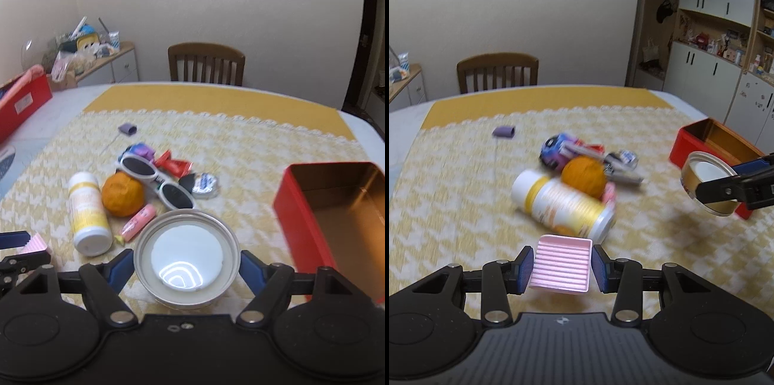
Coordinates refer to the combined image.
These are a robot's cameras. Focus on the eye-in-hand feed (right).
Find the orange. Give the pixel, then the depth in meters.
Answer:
[583,177], 0.240 meters

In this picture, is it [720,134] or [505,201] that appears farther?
[720,134]

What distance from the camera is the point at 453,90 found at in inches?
39.36

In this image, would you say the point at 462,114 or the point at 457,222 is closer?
the point at 457,222

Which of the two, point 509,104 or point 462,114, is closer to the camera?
point 462,114

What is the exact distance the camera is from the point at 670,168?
1.173 ft

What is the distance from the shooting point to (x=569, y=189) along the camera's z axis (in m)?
0.225

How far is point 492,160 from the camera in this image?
314 mm

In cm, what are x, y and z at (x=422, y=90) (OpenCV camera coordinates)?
(-81.3, -54.6, 85.3)

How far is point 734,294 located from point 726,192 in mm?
151

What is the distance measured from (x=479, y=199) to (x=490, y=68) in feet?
3.458

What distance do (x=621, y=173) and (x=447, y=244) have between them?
224 millimetres

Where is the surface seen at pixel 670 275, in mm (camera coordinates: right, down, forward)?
(40, 36, 87)

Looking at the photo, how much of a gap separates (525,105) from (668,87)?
2.573m

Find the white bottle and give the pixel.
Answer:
[561, 205]

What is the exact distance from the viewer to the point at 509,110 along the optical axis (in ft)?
1.461

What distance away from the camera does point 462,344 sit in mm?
41

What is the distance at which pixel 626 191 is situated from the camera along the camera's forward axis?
30.0 centimetres

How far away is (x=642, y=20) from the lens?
2323 millimetres
